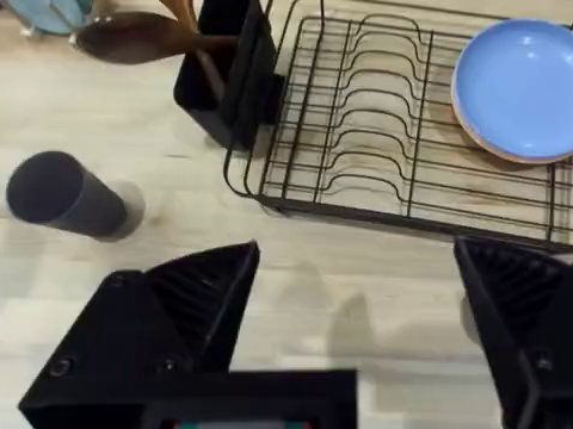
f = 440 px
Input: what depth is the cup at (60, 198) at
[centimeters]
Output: 42 centimeters
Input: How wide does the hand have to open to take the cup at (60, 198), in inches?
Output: 3 inches
